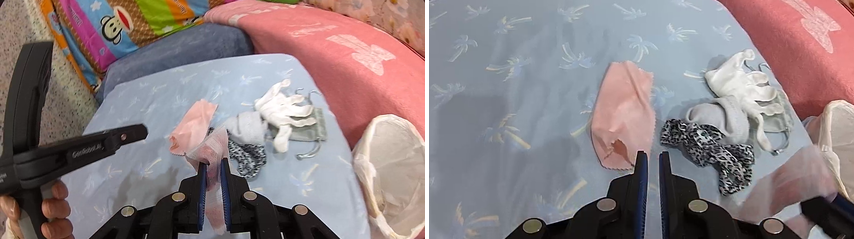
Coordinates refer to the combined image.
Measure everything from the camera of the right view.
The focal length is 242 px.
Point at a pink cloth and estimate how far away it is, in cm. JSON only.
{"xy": [624, 110], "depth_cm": 24.5}
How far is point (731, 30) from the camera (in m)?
0.414
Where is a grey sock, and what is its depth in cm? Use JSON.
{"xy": [724, 117], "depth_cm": 23.4}
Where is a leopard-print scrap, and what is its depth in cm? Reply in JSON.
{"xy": [712, 150], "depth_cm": 22.4}
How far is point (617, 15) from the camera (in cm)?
34.8
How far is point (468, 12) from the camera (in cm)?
27.9
